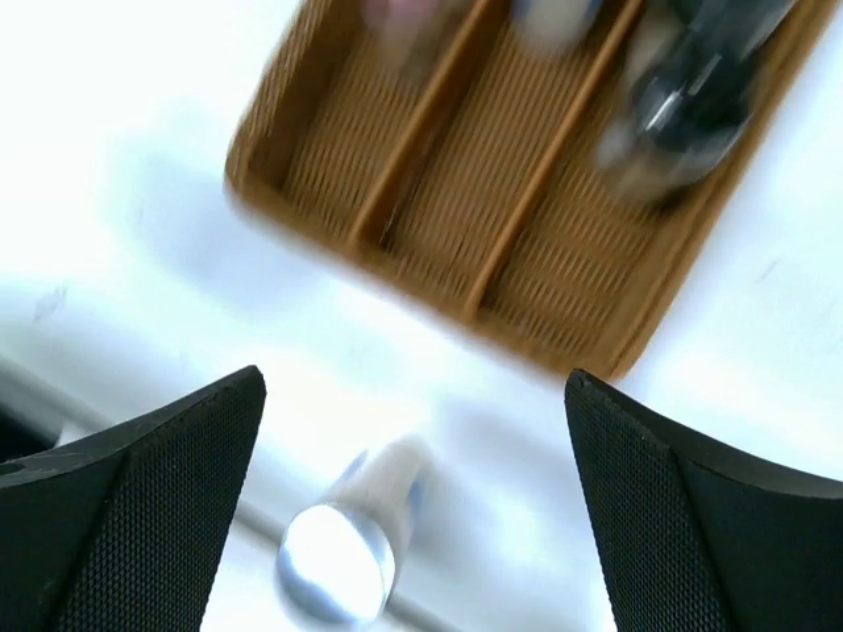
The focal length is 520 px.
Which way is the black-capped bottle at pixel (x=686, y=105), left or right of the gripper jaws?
For the black-capped bottle at pixel (x=686, y=105), it's right.

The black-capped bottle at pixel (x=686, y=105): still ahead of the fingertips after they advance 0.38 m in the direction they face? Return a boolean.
false

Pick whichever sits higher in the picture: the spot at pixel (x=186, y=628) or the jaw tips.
The jaw tips are higher in the picture.

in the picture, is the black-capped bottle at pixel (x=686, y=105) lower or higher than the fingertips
The black-capped bottle at pixel (x=686, y=105) is higher in the picture.

